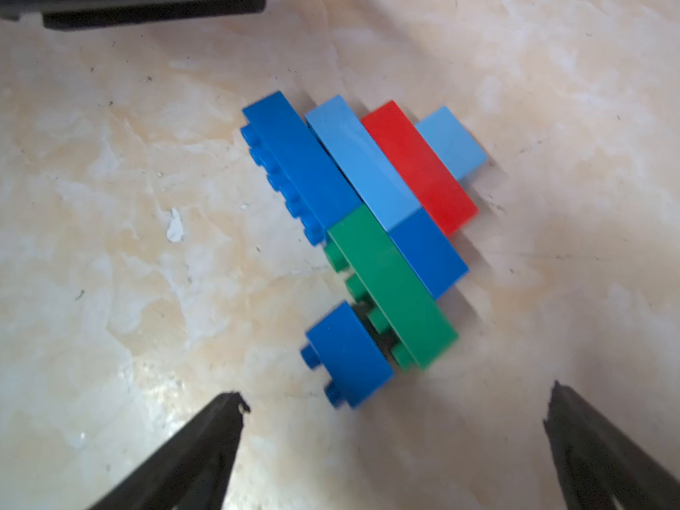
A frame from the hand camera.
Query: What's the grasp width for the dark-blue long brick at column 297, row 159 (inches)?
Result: 1.1 in
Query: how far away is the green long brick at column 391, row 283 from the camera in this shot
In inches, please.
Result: 5.3 in
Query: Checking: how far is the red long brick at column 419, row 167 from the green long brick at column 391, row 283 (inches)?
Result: 2.0 in
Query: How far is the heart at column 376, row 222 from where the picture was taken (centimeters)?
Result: 14.3 cm
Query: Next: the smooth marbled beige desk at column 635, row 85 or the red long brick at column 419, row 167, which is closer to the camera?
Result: The red long brick
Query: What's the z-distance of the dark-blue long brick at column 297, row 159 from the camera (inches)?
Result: 5.8 in
